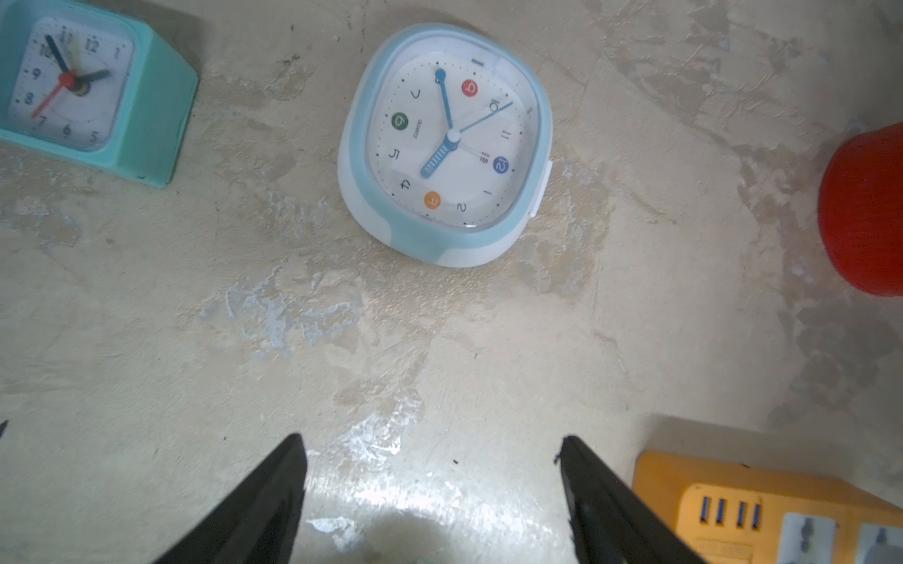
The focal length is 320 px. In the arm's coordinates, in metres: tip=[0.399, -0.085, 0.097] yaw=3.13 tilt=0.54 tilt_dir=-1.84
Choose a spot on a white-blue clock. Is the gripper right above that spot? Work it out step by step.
White-blue clock: pixel (447, 136)
Going straight down, the gripper lands at: (416, 380)
Offset right in the picture ~ 0.012 m
Offset up in the picture ~ 0.113 m
Picture right, in the arm's axes = (cos(yaw), sin(yaw)) = (cos(3.13), sin(3.13)) = (-1.000, 0.012)
Picture up, in the arm's axes = (-sin(yaw), cos(yaw)) = (-0.012, -1.000)
Move = offset right * picture right + offset up * picture up = 0.012 * (-1.000, 0.012) + 0.113 * (-0.012, -1.000) = (-0.013, -0.113) m
New position = tip + move = (0.399, -0.085) + (-0.013, -0.113) = (0.386, -0.198) m
Length of the move = sqrt((-0.013)**2 + (-0.113)**2) = 0.114 m
Lined up (within 0.02 m)? 0.114 >= 0.02, so no
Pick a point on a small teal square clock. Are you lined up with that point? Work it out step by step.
Small teal square clock: pixel (99, 87)
Going straight down, the gripper lands at: (416, 380)
Offset right in the picture ~ -0.132 m
Offset up in the picture ~ 0.125 m
Picture right, in the arm's axes = (cos(yaw), sin(yaw)) = (cos(3.13), sin(3.13)) = (-1.000, 0.012)
Picture up, in the arm's axes = (-sin(yaw), cos(yaw)) = (-0.012, -1.000)
Move = offset right * picture right + offset up * picture up = -0.132 * (-1.000, 0.012) + 0.125 * (-0.012, -1.000) = (0.131, -0.127) m
New position = tip + move = (0.399, -0.085) + (0.131, -0.127) = (0.530, -0.212) m
Length of the move = sqrt(0.131**2 + (-0.127)**2) = 0.182 m
Lined up (within 0.02 m)? 0.182 >= 0.02, so no
